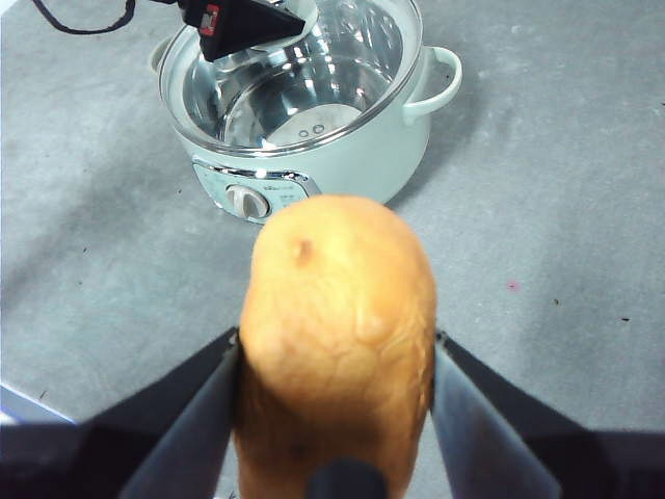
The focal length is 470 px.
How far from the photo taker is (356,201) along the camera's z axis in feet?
0.388

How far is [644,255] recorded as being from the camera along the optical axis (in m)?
0.403

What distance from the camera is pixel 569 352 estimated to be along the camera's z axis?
1.232 feet

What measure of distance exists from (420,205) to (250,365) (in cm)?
38.2

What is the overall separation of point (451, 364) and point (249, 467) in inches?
2.05

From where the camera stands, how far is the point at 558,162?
463 mm

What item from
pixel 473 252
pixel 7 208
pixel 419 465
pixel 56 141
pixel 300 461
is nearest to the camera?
pixel 300 461

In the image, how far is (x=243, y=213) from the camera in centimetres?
40.7

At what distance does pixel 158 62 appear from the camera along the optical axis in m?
0.481

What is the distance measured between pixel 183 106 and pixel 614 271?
40.0cm

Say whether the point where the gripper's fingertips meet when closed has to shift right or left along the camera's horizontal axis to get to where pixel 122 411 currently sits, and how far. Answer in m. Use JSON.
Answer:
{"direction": "left", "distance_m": 0.039}

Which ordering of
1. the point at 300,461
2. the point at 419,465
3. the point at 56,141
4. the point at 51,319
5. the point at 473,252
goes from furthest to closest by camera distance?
1. the point at 56,141
2. the point at 51,319
3. the point at 473,252
4. the point at 419,465
5. the point at 300,461

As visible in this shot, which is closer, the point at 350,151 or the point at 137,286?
the point at 350,151

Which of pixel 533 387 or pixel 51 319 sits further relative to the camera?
pixel 51 319

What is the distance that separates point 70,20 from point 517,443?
917 mm

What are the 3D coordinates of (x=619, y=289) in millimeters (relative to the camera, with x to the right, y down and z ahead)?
(232, 35, 392)

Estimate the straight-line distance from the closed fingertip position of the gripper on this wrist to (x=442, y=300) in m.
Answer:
0.298

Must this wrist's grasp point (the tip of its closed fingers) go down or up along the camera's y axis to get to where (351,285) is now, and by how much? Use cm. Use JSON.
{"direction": "up", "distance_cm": 1.8}

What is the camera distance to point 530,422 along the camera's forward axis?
0.276 feet

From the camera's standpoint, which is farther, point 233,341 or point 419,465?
point 419,465

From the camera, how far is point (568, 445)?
6.8 centimetres

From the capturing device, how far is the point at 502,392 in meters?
0.096

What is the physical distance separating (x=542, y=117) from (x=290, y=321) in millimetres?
475

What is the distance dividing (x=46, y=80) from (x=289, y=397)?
774mm

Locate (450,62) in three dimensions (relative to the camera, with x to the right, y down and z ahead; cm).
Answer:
(9.1, -15.5, 39.3)

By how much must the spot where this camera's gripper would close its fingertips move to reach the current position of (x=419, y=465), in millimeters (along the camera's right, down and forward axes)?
(60, 139, 224)

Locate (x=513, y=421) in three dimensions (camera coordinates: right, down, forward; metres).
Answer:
(0.031, 0.031, 0.084)
